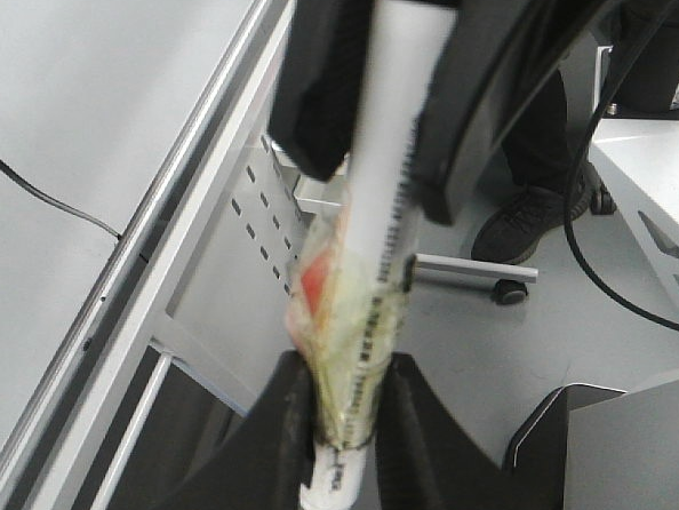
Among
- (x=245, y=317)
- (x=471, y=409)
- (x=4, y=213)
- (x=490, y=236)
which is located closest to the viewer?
(x=4, y=213)

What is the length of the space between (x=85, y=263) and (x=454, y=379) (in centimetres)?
89.3

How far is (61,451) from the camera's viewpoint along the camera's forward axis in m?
0.36

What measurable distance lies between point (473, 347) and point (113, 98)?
0.94m

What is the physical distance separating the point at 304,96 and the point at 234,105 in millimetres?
447

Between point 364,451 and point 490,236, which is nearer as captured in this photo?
point 364,451

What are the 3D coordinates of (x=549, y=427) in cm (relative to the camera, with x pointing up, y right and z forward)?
(-29.6, 36.2, 98.6)

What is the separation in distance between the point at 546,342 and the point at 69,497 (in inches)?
37.41

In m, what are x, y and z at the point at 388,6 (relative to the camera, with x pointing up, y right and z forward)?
(0.034, 0.007, 0.075)

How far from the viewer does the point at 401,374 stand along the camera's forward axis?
4.01 inches

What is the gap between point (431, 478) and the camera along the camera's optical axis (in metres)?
0.07

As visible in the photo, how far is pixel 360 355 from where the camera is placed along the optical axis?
0.326ft

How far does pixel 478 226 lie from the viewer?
1283mm

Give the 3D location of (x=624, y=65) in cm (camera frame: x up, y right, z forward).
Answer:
(10.8, 16.3, 32.0)

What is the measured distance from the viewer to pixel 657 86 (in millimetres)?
364

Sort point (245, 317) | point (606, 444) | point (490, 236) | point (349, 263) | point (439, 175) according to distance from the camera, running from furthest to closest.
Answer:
point (490, 236) → point (606, 444) → point (245, 317) → point (349, 263) → point (439, 175)

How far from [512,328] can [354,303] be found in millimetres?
1115

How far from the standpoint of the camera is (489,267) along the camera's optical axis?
1.19 metres

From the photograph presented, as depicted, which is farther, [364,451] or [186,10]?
[186,10]

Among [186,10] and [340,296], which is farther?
[186,10]

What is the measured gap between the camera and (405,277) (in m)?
0.10

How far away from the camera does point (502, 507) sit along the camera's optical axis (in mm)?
67

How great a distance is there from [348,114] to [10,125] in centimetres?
26.7
